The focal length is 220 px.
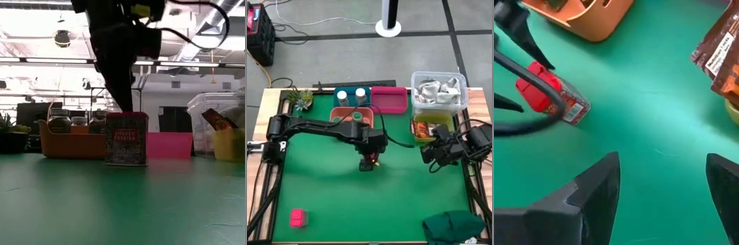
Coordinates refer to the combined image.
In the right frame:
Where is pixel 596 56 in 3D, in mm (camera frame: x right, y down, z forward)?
(-31, -112, 379)

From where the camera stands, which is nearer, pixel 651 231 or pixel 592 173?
pixel 592 173

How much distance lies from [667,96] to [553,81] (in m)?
0.153

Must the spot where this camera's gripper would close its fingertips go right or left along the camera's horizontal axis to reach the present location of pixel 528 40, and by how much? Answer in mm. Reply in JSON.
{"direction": "left", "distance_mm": 121}

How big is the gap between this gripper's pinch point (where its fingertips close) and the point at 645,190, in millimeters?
195

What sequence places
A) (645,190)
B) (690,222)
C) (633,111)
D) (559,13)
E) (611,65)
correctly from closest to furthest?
(690,222) < (645,190) < (633,111) < (611,65) < (559,13)

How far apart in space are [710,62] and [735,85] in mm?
34

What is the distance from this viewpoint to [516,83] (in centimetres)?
30.6

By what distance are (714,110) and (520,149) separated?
31.6cm

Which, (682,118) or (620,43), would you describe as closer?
(682,118)

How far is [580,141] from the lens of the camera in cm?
34.8

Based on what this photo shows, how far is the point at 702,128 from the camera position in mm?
279

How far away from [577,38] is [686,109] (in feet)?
0.785

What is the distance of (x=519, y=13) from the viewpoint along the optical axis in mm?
240

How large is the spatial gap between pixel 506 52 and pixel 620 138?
0.314 m

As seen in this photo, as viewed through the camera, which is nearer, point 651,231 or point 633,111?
point 651,231

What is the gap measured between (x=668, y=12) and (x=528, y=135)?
1.005ft

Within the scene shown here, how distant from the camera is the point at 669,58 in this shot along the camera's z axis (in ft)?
1.064

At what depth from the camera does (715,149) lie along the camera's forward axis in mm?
266

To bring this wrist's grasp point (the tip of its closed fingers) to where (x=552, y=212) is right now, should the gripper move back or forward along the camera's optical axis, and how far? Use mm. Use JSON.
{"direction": "back", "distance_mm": 62}

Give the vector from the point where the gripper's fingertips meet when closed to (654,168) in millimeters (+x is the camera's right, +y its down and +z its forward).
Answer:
(27, 42, 185)

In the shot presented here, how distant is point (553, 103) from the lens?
0.962ft

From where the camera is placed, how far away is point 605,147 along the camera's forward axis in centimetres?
32.8

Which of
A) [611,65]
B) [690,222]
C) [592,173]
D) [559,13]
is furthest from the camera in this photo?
[559,13]

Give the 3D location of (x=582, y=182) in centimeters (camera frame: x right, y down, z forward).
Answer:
(-1.1, 2.0, 7.4)

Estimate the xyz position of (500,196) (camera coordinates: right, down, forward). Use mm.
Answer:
(-186, 120, 381)

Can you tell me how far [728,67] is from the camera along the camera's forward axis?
200 millimetres
